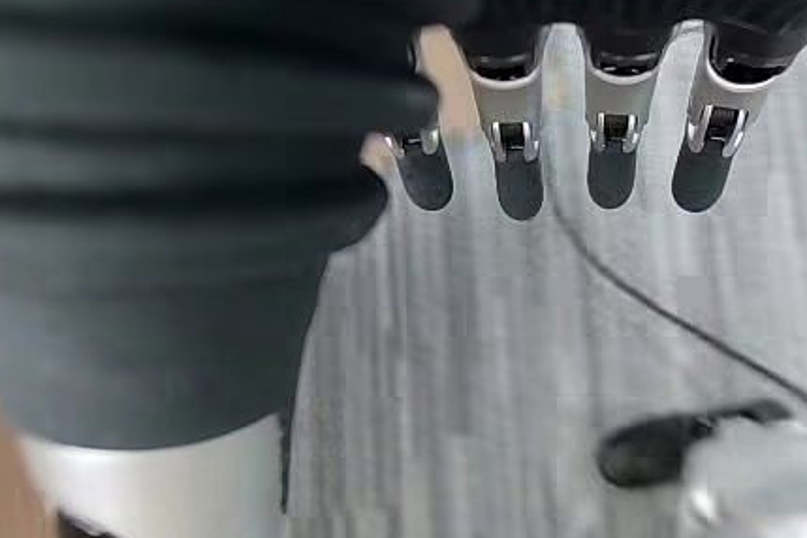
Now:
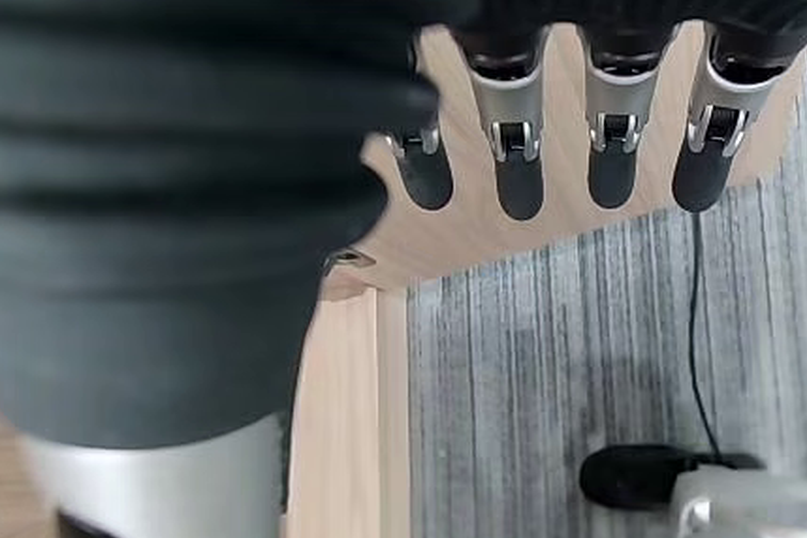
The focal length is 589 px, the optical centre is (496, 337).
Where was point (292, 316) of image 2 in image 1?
on the gripper
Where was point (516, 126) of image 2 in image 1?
on the gripper
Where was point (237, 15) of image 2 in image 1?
on the gripper
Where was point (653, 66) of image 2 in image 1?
on the gripper
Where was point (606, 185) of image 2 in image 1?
on the gripper
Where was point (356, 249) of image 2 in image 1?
hidden
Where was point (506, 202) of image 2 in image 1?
on the gripper
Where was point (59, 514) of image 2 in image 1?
on the gripper
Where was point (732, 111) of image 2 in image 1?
on the gripper
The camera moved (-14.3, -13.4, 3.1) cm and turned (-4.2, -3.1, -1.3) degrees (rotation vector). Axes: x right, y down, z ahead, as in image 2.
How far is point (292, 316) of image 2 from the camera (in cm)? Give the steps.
In image 1: it moves with the camera, so can't triangulate
Estimated depth ≈ 6.4 cm
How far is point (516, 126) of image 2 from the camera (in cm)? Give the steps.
In image 1: it moves with the camera, so can't triangulate
Estimated depth ≈ 14.8 cm
